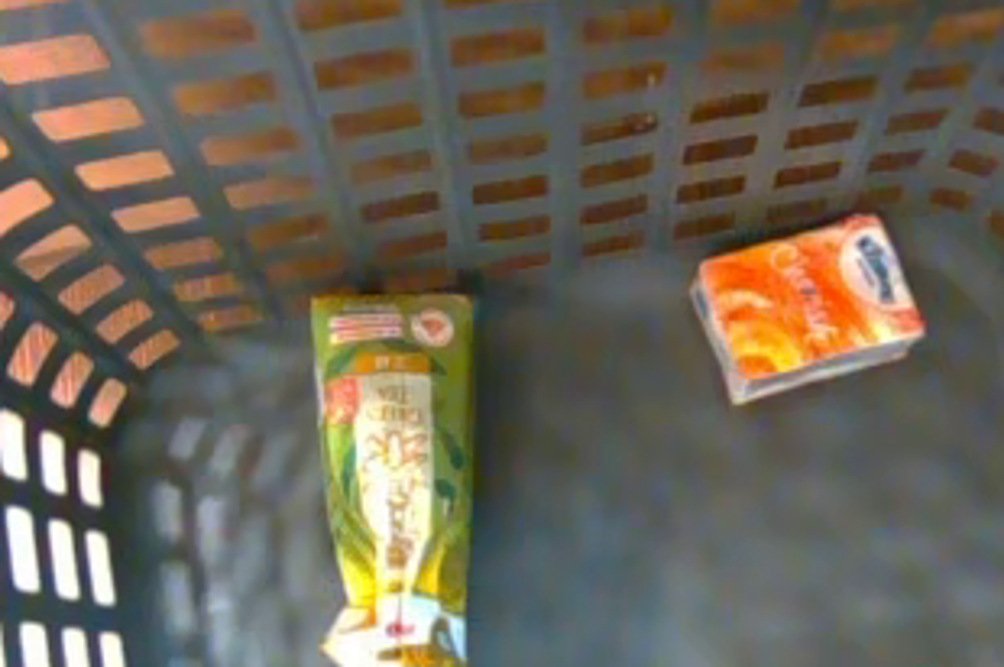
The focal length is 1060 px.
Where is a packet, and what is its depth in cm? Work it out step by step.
Position in the image: (387, 341)
Endpoints: (328, 495), (471, 495)
Size in pixels = 471 - 328 = 143 px
True size: about 4.7 cm
Distance from the camera = focal length * true size / size in pixels = 1060 * 4.7 / 143 = 34.8 cm
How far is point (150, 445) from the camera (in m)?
0.385
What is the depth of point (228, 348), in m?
0.391
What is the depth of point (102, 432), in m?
0.367
